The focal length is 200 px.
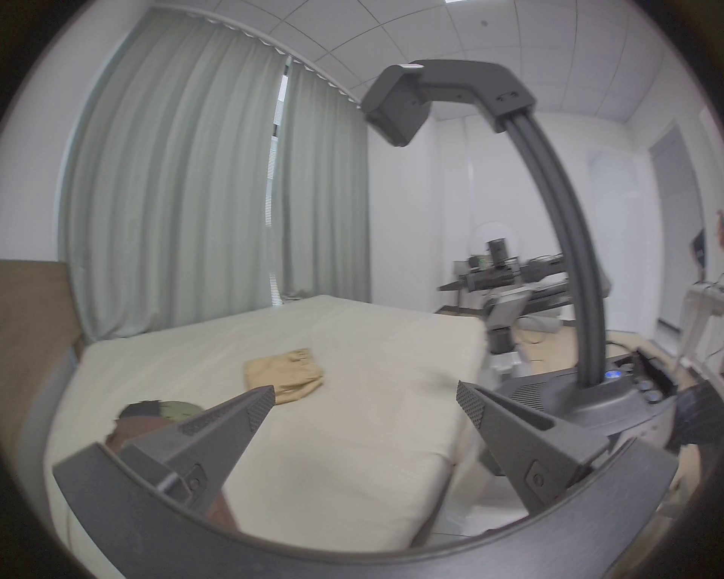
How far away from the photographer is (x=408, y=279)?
2397 mm

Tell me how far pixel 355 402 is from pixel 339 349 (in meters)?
0.284

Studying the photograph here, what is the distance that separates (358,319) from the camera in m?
1.098

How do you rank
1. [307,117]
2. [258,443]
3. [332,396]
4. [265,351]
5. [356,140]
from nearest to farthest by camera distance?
1. [258,443]
2. [332,396]
3. [265,351]
4. [307,117]
5. [356,140]

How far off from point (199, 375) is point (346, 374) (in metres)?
0.452

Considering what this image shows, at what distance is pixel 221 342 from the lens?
0.639 metres

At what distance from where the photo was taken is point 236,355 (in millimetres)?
582

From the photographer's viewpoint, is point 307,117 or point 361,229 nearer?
point 307,117

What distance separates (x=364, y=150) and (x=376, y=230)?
113.9 cm

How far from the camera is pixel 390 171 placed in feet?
7.396

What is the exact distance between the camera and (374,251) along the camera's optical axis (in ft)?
8.217

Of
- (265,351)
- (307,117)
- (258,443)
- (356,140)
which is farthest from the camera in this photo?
(356,140)

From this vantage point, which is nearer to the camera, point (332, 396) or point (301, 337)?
point (332, 396)

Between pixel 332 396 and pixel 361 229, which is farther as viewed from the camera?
pixel 361 229

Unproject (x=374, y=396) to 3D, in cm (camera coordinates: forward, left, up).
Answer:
(48.6, -3.4, -28.6)

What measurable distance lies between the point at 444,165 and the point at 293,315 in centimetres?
280.3

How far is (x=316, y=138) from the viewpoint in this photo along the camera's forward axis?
5.460 ft

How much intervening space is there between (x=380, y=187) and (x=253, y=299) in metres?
2.050

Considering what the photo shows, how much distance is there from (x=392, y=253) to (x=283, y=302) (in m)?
1.596

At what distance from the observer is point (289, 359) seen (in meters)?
0.568

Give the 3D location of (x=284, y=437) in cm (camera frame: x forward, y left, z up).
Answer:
(33.3, 16.3, -31.0)

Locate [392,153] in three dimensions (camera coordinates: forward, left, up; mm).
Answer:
(2172, -394, 1750)

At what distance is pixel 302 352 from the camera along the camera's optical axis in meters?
0.610
